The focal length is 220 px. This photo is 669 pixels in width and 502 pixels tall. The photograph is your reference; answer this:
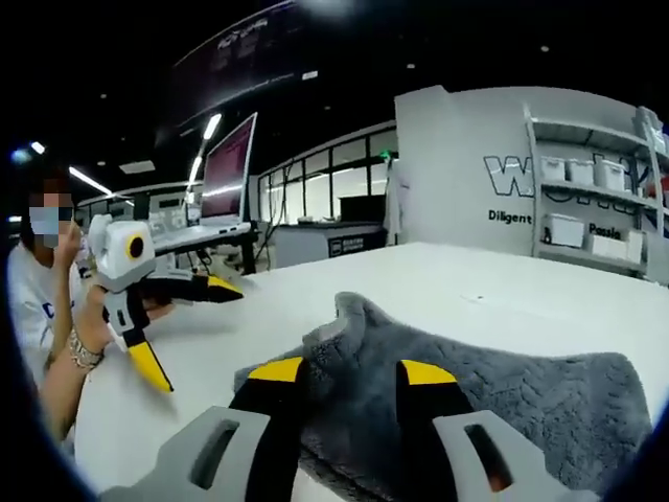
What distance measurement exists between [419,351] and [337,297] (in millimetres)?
197

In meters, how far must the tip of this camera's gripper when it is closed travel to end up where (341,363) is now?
0.074

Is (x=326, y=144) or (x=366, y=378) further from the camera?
(x=326, y=144)

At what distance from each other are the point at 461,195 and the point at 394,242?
0.992 metres

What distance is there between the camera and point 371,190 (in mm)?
3853

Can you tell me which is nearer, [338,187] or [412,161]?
[412,161]

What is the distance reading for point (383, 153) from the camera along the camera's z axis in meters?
3.447

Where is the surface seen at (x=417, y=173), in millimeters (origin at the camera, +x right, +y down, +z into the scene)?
(876, -1077, 2487)

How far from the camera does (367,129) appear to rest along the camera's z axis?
353.3cm

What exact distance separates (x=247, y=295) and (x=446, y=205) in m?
2.504

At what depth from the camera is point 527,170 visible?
5.386ft

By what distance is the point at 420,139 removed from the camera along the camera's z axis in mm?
2357

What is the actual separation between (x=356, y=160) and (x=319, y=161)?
1158 millimetres

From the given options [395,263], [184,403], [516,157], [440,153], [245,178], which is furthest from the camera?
[440,153]

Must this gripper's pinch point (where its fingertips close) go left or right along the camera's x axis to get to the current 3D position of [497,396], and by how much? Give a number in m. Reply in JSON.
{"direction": "right", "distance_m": 0.110}

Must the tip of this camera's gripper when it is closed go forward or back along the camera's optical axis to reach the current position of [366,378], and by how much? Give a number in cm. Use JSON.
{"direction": "forward", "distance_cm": 4.1}

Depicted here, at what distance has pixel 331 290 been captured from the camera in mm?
419

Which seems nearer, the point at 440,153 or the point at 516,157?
the point at 516,157

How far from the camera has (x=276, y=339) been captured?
24.7 centimetres

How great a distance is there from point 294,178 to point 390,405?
19.442 ft

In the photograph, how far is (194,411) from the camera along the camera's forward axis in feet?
0.385

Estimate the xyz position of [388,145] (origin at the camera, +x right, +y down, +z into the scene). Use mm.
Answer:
(722, -1983, 3427)

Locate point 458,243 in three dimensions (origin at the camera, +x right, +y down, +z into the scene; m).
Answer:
(1.312, -0.201, 2.365)

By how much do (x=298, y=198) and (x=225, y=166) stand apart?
5.248 m

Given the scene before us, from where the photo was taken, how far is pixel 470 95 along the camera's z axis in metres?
1.807

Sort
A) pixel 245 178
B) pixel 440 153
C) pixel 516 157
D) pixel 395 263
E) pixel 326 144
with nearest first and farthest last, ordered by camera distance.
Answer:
pixel 245 178, pixel 395 263, pixel 516 157, pixel 440 153, pixel 326 144

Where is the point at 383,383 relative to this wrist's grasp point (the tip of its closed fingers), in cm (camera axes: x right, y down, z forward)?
(1.9, 4.6, 3.2)
